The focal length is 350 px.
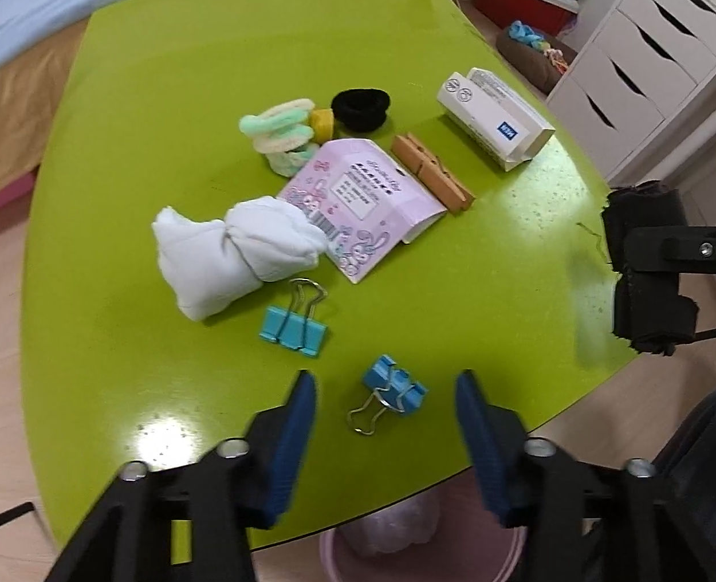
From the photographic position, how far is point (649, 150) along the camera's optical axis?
656 millimetres

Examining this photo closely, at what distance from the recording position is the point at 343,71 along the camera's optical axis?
0.234 m

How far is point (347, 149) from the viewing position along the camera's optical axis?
0.558 feet

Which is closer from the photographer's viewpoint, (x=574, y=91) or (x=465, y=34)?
(x=465, y=34)

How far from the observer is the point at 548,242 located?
199 millimetres

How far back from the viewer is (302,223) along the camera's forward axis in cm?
13.7

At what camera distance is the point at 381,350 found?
0.156m

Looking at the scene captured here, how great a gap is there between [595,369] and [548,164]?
15.9 cm

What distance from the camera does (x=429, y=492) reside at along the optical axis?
1.492 feet

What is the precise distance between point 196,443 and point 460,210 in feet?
0.598

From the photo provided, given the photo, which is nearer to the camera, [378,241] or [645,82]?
[378,241]

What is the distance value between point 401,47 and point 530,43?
45.63 inches

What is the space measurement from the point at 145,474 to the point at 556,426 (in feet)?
2.226

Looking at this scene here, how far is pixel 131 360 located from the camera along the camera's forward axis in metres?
0.135

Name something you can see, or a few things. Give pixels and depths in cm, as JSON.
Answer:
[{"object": "green worktop", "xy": [244, 50], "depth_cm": 23.1}]

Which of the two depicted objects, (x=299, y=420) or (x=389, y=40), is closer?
(x=299, y=420)

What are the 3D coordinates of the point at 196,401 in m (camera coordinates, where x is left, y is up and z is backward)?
(0.070, -0.047, -0.134)

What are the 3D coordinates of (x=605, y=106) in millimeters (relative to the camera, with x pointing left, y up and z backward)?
(-688, 532, -716)
